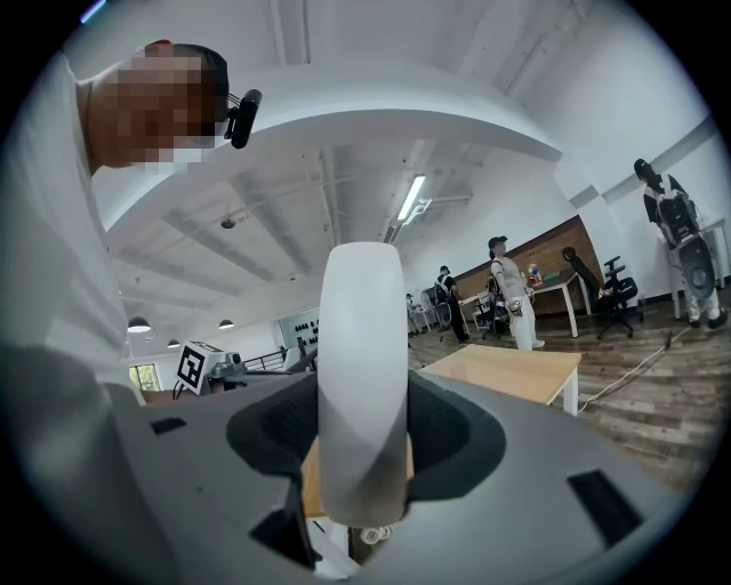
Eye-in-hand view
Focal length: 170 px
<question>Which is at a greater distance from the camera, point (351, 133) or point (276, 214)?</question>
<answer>point (276, 214)</answer>
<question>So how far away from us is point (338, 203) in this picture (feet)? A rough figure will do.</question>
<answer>11</answer>
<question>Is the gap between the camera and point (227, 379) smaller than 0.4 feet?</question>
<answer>no</answer>
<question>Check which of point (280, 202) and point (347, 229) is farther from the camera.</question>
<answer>point (347, 229)</answer>
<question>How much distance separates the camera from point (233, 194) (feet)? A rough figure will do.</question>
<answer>7</answer>
